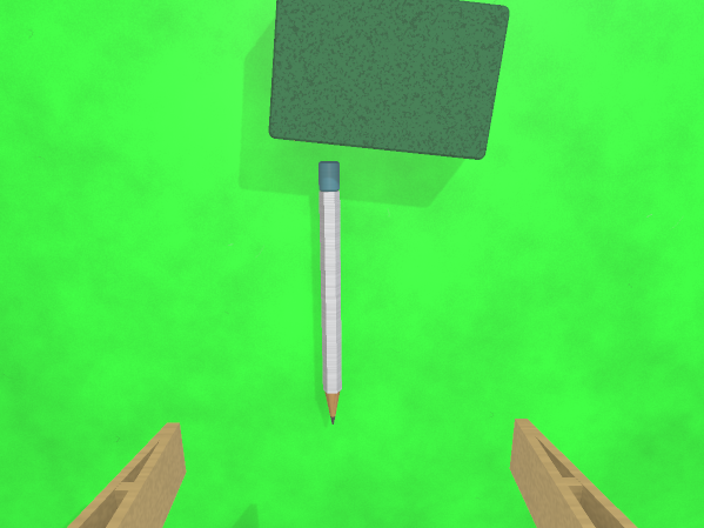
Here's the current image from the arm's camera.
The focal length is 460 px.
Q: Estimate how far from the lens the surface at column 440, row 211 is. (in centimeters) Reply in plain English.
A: The distance between the lens and the surface at column 440, row 211 is 23.9 cm.
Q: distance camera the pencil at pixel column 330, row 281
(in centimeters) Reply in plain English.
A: Along the camera's viewing axis, the pencil at pixel column 330, row 281 is 23.7 cm out.
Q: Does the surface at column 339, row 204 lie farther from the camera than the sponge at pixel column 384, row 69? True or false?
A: True.
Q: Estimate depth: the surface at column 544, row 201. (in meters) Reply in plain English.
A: Seen from the camera, the surface at column 544, row 201 lies at a depth of 0.240 m.
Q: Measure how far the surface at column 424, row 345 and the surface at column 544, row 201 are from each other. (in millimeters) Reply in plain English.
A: The vector from the surface at column 424, row 345 to the surface at column 544, row 201 has a length of 100 mm.
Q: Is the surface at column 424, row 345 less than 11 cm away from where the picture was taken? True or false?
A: False.
